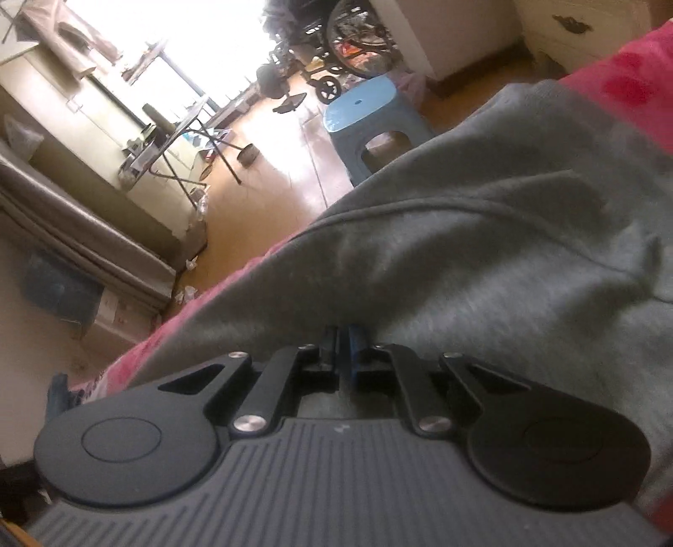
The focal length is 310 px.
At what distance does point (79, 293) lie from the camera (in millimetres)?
961

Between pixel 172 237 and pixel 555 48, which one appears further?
pixel 172 237

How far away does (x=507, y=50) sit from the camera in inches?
32.36

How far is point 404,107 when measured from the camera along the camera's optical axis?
2.361ft

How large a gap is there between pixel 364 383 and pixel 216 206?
5.724 feet

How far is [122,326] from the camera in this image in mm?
1115

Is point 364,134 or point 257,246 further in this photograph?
point 257,246

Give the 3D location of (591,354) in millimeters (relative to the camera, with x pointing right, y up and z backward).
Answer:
(90, -32, -81)

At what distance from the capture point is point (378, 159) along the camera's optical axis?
880 millimetres

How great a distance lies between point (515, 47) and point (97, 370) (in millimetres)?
2253

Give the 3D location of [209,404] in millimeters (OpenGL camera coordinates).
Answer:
(-31, -32, -62)

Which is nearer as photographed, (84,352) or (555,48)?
(555,48)

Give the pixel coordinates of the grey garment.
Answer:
[484,260]

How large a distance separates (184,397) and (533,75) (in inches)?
49.48

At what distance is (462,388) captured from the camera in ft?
0.227

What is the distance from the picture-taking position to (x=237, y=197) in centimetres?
153.4

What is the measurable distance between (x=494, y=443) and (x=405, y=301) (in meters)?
0.093

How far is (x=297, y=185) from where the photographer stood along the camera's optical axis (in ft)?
4.145
